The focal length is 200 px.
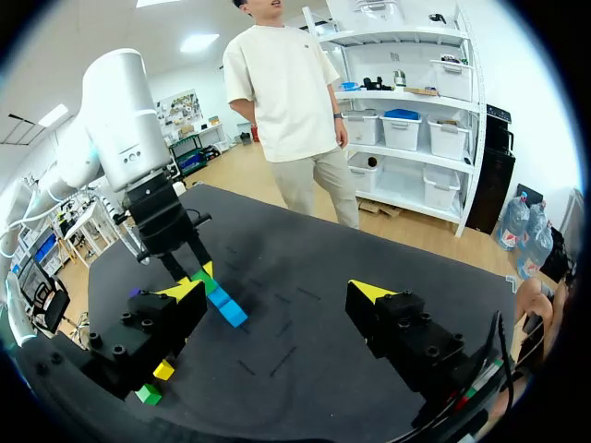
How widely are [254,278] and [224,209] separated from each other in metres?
0.31

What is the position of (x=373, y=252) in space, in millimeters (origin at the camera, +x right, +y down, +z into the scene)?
(174, 72, 345)

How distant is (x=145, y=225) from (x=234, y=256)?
0.836 feet

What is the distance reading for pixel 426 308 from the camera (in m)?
0.22

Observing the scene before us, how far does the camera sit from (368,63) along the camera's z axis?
46.21 inches

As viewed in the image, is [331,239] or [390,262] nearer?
[390,262]

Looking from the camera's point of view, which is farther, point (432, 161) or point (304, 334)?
point (432, 161)

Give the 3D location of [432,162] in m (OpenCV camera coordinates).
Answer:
(0.951, -0.334, 0.942)

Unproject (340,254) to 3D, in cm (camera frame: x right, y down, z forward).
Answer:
(11.1, 7.6, 36.4)

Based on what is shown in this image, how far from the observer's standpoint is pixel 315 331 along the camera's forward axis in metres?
0.25

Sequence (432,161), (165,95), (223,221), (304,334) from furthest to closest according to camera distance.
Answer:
(165,95), (432,161), (223,221), (304,334)

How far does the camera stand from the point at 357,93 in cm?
109.0

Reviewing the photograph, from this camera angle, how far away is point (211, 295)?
1.019 feet

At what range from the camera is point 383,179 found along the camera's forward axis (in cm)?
152.5

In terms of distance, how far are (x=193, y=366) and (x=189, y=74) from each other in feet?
15.93

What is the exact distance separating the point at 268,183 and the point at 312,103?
1.73 m

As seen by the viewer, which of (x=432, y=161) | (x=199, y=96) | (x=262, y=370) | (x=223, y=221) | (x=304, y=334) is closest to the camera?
(x=262, y=370)

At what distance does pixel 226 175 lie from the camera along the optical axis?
9.491 ft

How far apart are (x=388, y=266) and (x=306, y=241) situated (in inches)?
7.11

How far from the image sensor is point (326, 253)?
14.72 inches

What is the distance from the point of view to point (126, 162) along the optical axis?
0.16 m

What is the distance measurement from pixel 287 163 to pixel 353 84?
3.032 feet

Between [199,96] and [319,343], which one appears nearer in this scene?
[319,343]
